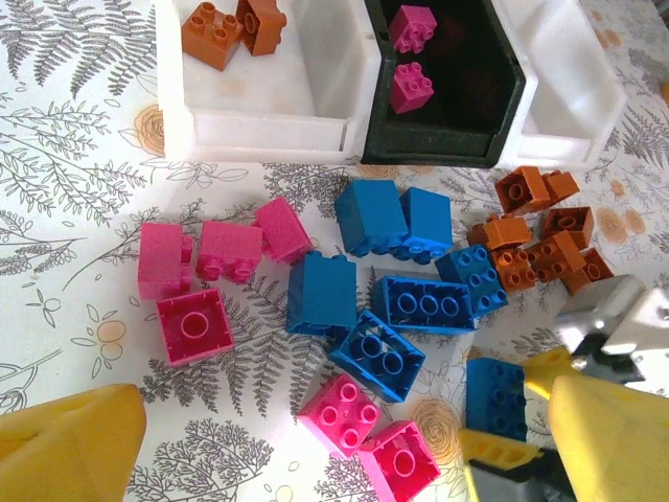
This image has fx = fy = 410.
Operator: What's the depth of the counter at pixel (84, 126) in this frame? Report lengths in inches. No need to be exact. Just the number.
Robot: 9
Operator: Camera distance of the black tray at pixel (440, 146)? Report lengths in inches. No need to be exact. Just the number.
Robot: 12
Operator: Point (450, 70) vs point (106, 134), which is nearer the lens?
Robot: point (106, 134)
